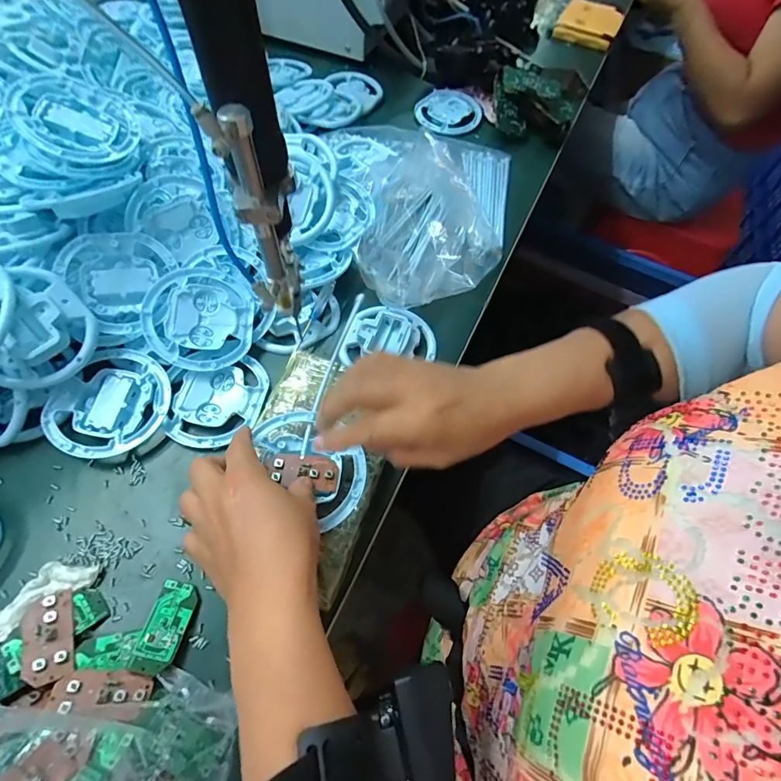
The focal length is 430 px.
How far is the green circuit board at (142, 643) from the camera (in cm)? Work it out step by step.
Edges: (78, 669), (193, 585)
Real size: about 10.5 cm
Size in the image = sqrt((193 - 78)^2 + (669 - 585)^2) = 142 px
Distance from the camera = focal length * real size / size in the image = 430 * 10.5 / 142 = 31.8 cm
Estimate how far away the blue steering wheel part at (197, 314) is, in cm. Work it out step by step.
Edges: (140, 319), (253, 319)
Real size: about 11.3 cm
Size in the image = 253 - 140 = 113 px
Distance from the camera = focal length * real size / size in the image = 430 * 11.3 / 113 = 43.0 cm
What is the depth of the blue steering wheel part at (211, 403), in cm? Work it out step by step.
Edges: (171, 402), (264, 401)
Real size: about 9.1 cm
Size in the image = sqrt((264 - 171)^2 + (402 - 401)^2) = 93 px
Distance from the camera = focal length * real size / size in the image = 430 * 9.1 / 93 = 42.1 cm
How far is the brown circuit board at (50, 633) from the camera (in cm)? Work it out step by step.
Edges: (46, 596), (47, 684)
Real size: about 6.3 cm
Size in the image = sqrt((47 - 46)^2 + (684 - 596)^2) = 88 px
Distance from the camera = focal length * real size / size in the image = 430 * 6.3 / 88 = 30.8 cm
